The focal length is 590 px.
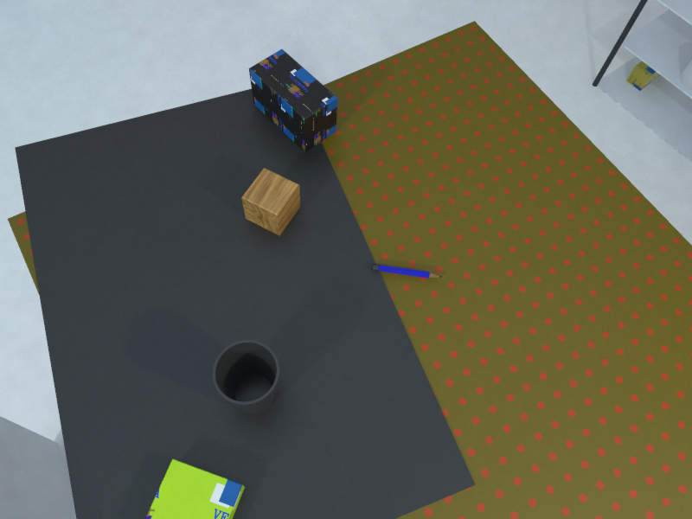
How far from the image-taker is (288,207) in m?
0.801

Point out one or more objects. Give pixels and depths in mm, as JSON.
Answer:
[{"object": "block", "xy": [272, 201], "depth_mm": 785}, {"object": "pencil", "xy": [404, 271], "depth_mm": 799}, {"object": "box", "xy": [293, 99], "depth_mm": 840}]

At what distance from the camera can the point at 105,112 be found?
6.839 ft

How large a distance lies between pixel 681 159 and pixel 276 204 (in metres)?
1.869

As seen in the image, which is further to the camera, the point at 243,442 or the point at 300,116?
the point at 300,116

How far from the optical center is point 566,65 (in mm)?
2294

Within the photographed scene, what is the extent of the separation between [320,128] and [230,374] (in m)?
0.388

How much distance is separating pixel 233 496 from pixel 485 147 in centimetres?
61.3

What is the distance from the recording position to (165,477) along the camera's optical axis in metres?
0.650

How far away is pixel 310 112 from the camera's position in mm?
831

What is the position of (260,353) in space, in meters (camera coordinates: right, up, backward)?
(-0.097, -0.107, -0.674)

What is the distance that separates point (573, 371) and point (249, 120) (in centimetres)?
59.0

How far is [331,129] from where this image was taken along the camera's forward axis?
0.898 metres

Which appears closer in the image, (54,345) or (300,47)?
(54,345)

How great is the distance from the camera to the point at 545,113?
95.3cm

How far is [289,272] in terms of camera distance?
801 millimetres

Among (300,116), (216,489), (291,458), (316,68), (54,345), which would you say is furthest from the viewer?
(316,68)

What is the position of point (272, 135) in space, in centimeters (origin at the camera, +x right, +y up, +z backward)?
(-11.2, 19.0, -90.5)
